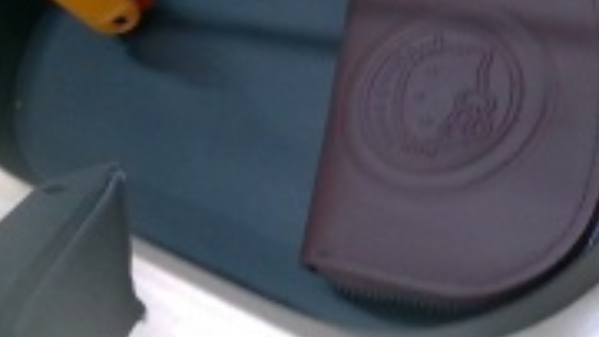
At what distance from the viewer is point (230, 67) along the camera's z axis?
28.5cm

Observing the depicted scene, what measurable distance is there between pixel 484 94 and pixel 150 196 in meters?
0.14

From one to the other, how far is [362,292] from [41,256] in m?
0.15

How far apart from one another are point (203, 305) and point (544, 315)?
11.6 centimetres

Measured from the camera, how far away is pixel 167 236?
270mm

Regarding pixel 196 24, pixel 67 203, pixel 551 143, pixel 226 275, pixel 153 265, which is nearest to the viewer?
pixel 67 203

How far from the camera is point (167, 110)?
0.29 m

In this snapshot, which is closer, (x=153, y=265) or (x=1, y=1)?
(x=153, y=265)

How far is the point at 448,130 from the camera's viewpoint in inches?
7.84

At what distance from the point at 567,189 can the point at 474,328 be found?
44 millimetres

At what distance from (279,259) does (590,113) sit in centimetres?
11.0

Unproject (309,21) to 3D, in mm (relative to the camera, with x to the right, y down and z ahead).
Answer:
(4, -56, 273)

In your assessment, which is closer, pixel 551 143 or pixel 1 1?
pixel 551 143

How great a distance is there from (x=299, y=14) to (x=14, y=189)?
0.492 feet

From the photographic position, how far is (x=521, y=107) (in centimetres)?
19.1

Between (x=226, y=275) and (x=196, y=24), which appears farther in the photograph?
(x=196, y=24)

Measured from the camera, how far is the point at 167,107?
0.29 metres

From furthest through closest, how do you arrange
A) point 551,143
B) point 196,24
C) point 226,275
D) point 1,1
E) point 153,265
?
point 1,1 > point 196,24 > point 153,265 > point 226,275 > point 551,143

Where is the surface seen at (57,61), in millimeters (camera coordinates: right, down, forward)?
(-113, -51, 342)

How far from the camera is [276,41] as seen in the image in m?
0.28

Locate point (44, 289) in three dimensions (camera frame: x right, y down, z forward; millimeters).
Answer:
(-25, 12, 73)

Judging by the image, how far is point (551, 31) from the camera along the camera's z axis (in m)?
0.20

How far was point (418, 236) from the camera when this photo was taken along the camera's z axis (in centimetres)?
19.2
